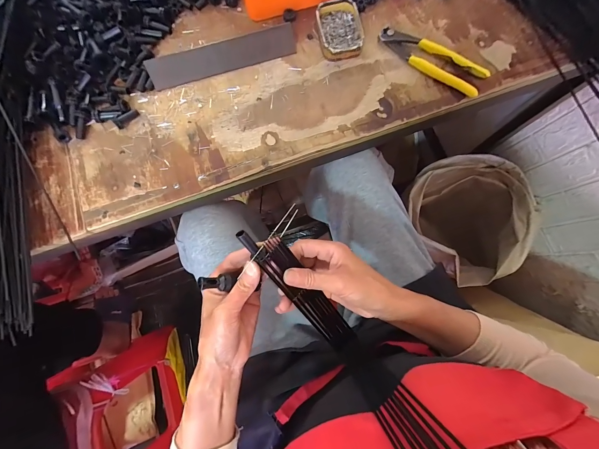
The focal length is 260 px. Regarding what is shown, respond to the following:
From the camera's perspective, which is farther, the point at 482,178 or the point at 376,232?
the point at 482,178

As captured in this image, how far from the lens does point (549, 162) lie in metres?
0.595

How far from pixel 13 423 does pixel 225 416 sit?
0.547 metres

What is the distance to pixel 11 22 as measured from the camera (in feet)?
1.137

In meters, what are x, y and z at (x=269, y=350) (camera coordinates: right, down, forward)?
(-0.045, 0.191, 0.394)

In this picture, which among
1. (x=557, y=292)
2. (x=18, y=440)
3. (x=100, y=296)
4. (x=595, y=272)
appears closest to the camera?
(x=18, y=440)

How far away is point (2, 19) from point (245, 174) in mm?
369

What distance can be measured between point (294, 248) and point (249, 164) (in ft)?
0.488

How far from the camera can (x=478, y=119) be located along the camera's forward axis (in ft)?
2.409

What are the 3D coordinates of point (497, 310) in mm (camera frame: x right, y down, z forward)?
(560, 242, 732)

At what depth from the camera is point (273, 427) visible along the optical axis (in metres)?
0.371

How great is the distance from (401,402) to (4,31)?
63.8 cm

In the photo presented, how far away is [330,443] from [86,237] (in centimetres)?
39.0

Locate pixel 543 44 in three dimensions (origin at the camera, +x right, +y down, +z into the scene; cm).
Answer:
(34.5, -25.5, 36.7)

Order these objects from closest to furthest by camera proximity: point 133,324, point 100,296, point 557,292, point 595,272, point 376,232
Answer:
point 376,232 → point 595,272 → point 557,292 → point 100,296 → point 133,324

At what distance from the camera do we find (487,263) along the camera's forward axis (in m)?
0.845

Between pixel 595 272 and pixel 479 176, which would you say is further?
pixel 479 176

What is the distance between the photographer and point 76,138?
14.70 inches

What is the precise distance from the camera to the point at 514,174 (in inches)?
25.28

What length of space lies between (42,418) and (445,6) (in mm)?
1054

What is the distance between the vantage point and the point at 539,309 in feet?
2.454

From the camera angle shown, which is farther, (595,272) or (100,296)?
(100,296)

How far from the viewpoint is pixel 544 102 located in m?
0.554
